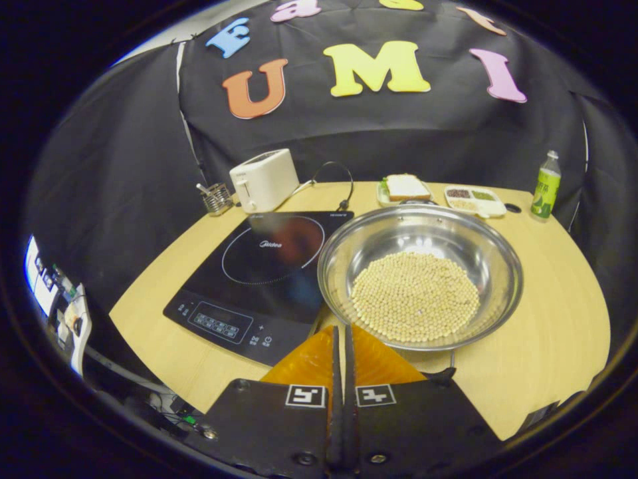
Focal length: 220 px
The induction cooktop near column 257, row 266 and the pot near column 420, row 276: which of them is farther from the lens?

The induction cooktop.

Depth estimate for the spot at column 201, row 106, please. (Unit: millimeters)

661 millimeters.

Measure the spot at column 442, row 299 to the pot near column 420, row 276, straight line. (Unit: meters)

0.055 meters.

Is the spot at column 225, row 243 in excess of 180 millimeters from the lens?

Yes.

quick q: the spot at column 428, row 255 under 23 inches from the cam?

Yes.

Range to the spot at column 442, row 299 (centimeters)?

24.1 centimeters.

